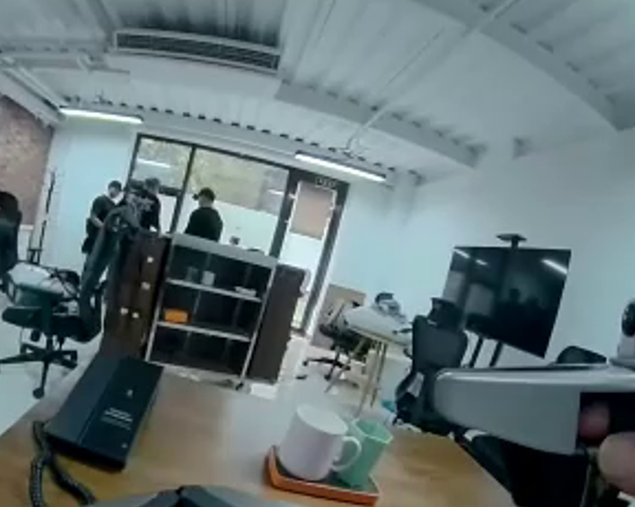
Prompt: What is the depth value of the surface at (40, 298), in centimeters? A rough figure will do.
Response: 123 cm or so.

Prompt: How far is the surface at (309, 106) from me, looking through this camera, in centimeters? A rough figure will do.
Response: 324 cm from the camera.

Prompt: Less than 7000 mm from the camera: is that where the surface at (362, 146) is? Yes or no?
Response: yes

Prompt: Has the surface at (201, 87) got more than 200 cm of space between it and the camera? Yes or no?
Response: yes

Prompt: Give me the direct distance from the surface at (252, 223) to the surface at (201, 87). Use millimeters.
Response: Estimated: 2239 mm.

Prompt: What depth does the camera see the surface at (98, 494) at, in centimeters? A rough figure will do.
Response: The camera is 24 cm from the surface at (98, 494).

